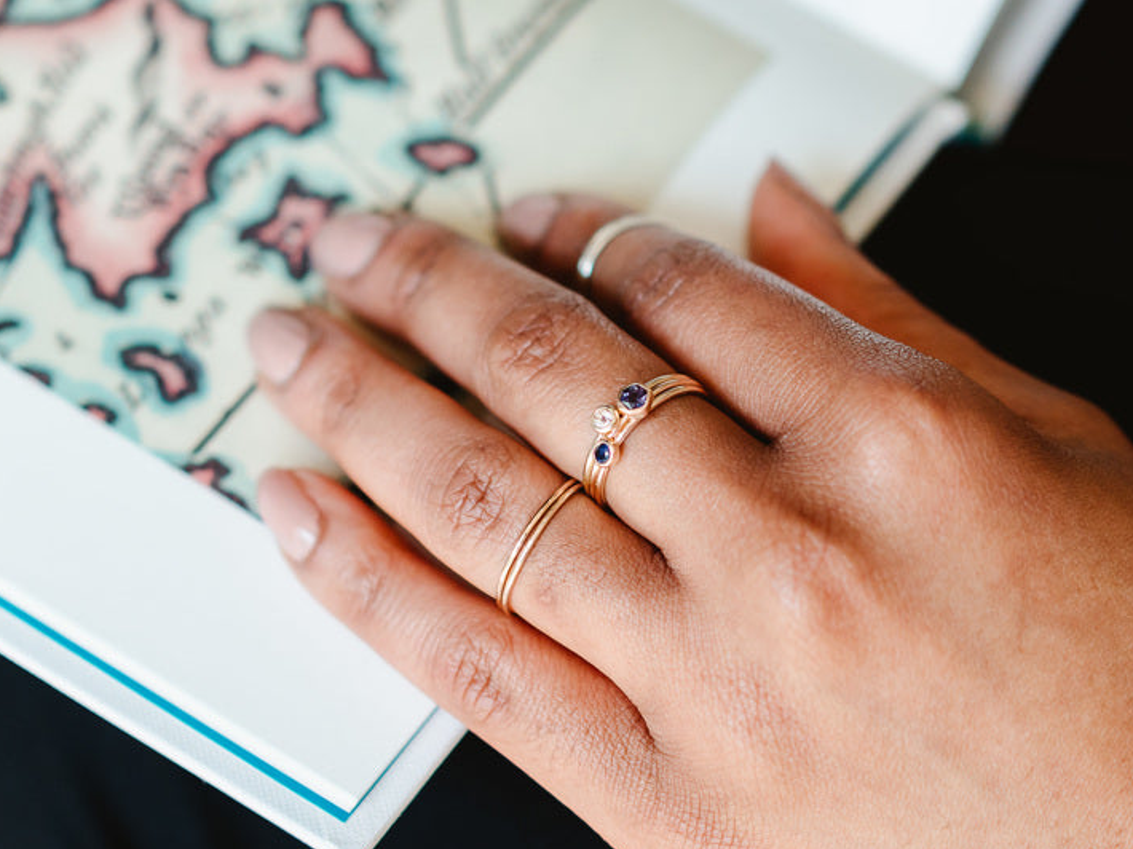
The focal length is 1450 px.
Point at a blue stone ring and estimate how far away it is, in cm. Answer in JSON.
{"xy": [624, 423], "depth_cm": 17.6}
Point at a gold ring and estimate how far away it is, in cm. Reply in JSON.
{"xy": [532, 540], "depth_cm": 17.7}
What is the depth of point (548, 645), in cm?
18.0
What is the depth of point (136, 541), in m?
0.186
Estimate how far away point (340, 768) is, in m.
0.181
